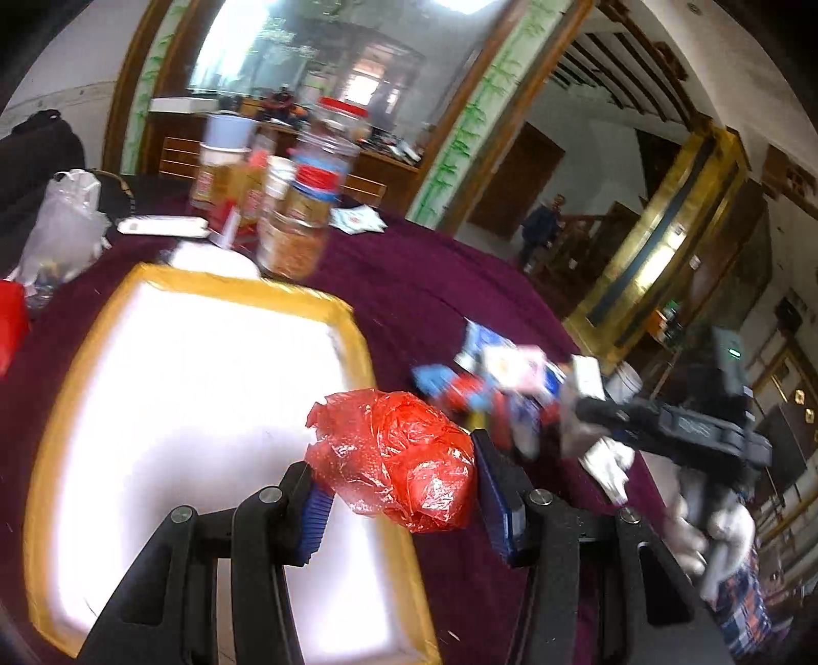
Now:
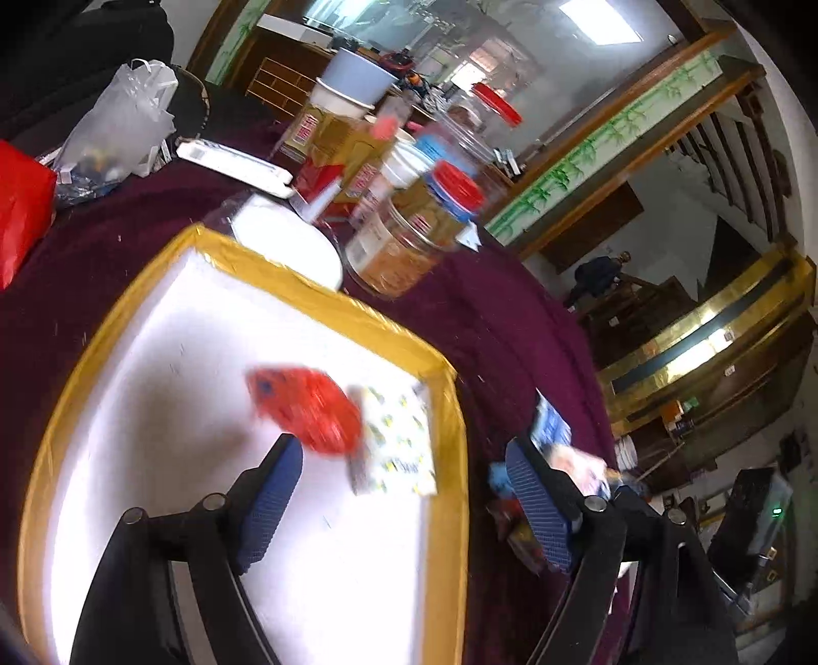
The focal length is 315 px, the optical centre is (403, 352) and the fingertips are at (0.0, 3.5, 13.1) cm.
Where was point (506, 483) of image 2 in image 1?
[436, 382]
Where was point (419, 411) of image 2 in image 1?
[333, 346]
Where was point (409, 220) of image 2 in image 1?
[287, 215]
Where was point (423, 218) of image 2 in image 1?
[297, 209]
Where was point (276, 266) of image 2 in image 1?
[199, 273]
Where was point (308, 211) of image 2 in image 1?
[223, 240]
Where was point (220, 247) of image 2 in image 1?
[159, 273]
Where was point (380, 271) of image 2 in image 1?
[283, 260]
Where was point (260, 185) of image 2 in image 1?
[184, 234]
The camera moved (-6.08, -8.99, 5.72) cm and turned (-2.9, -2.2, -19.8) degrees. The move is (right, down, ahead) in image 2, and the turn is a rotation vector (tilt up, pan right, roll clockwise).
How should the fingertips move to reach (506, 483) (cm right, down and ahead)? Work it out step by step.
Match in image 1: (436, 382)
Lens distortion: too large to triangulate
Estimated depth ~ 25.0 cm
Right of the camera ~ 9.0 cm
Down from the camera ~ 11.5 cm
From the fingertips = (right, down, depth) - fingertips = (9.0, 11.5, 25.0) - (0.0, 3.5, 13.1) = (9.0, 8.0, 11.9) cm
Between the fingers? no
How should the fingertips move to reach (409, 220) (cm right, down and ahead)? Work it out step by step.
Match in image 1: (287, 215)
Lens distortion: too large to triangulate
Estimated depth ~ 24.8 cm
Right of the camera ~ 0.5 cm
Down from the camera ~ -11.0 cm
From the fingertips = (right, down, depth) - fingertips = (0.5, -11.0, 24.8) - (0.0, 3.5, 13.1) = (0.5, -14.5, 11.7) cm
Between the fingers? no
